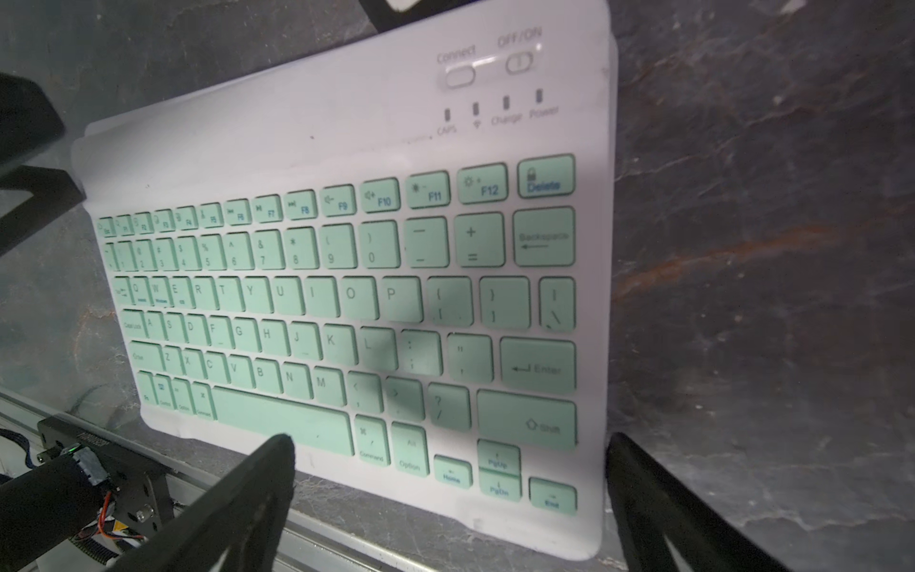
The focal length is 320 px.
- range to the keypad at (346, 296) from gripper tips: 6.4 cm
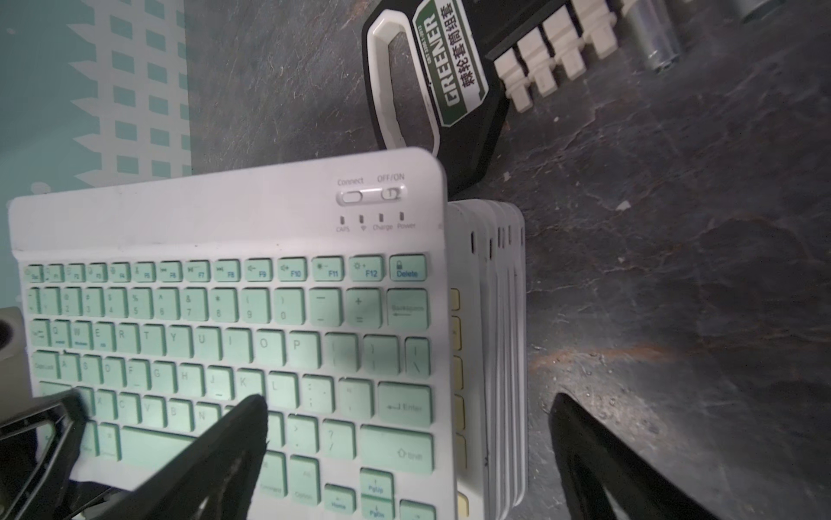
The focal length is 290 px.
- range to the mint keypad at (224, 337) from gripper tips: 8.8 cm
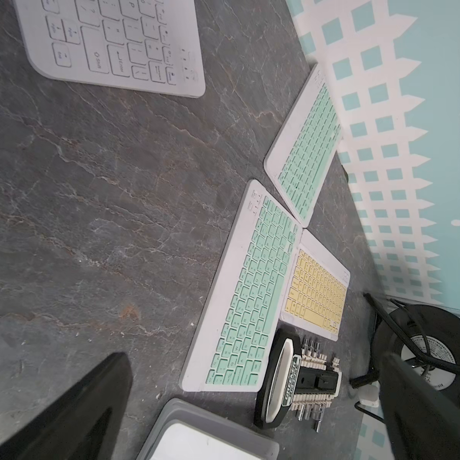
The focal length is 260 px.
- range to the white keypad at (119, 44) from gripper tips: 24.9 cm
